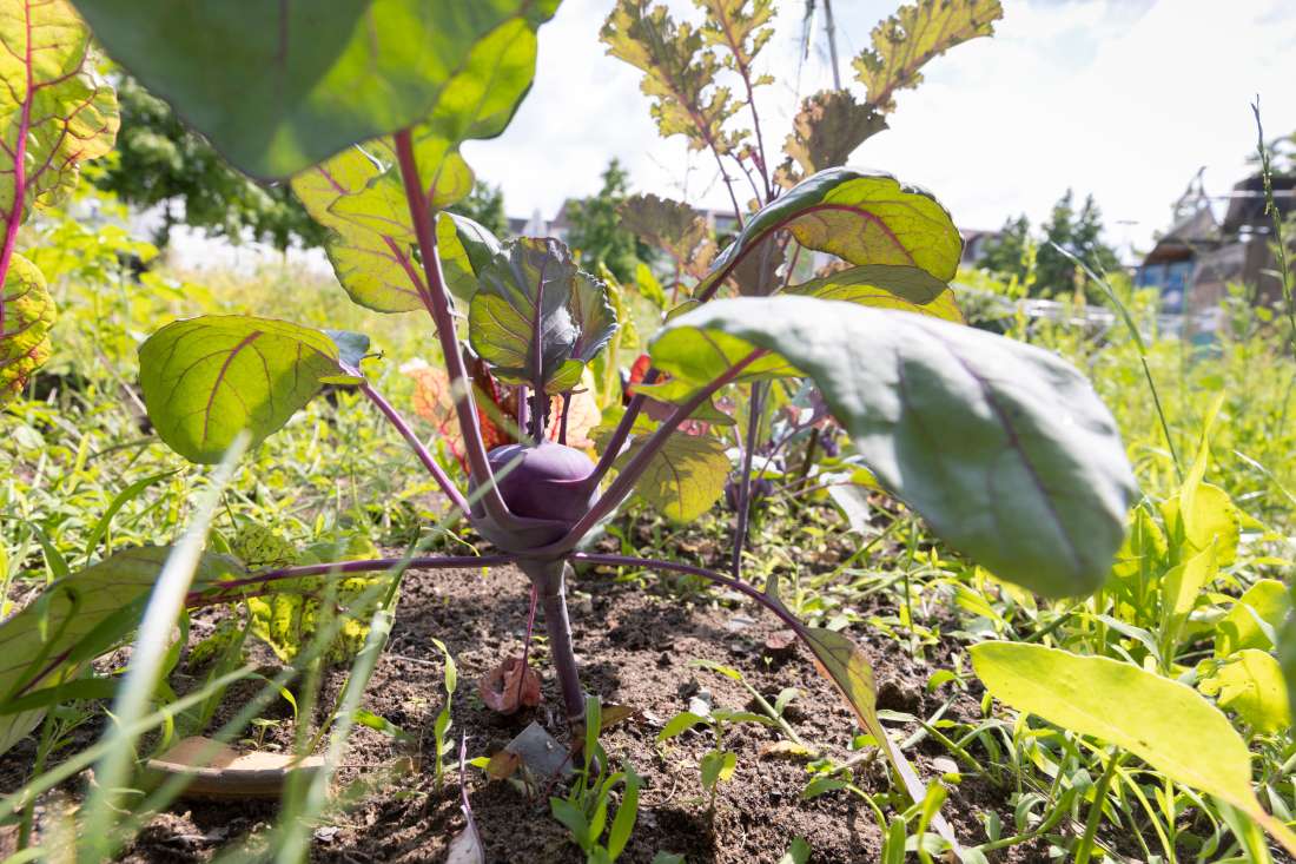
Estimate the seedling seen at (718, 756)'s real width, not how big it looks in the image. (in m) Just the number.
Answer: 0.041
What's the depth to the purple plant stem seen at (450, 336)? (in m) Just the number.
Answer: 0.234
